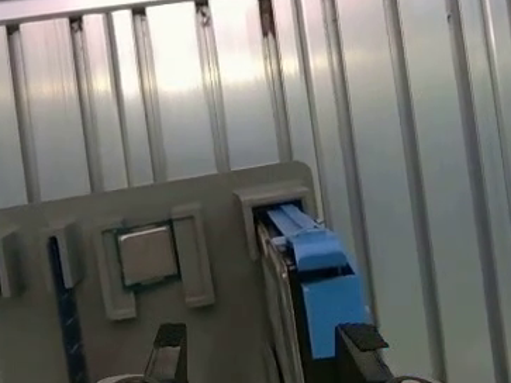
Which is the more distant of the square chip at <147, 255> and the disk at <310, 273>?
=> The square chip is more distant.
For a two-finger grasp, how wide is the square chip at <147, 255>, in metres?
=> Somewhere near 0.031 metres.
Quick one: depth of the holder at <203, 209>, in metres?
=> Its depth is about 0.342 metres.
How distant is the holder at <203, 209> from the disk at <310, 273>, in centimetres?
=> It's about 15.3 centimetres.
